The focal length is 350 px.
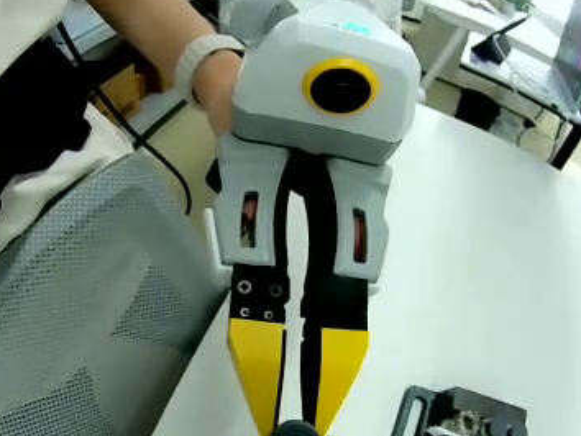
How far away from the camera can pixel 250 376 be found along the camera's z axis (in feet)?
0.395

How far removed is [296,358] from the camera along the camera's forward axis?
0.285m

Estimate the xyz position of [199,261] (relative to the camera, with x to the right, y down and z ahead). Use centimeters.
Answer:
(-8.2, 3.8, 30.5)

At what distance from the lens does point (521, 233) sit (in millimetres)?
412

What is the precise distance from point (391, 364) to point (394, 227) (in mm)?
166

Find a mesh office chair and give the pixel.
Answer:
[56, 400]

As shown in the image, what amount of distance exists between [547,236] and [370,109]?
1.490ft

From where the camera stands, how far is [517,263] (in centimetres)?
37.7

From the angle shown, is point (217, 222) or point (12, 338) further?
point (12, 338)

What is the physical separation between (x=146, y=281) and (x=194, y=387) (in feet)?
0.336

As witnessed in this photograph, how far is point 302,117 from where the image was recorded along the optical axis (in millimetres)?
139

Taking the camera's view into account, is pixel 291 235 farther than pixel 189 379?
Yes

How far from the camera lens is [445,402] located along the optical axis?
232mm

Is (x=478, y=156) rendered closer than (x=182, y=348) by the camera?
No

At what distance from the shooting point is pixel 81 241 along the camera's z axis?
222 mm

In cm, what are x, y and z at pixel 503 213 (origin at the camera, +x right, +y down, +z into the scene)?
(30.3, -1.7, 43.4)

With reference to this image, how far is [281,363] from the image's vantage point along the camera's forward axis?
0.123 meters

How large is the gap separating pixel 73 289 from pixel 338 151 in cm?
21.4
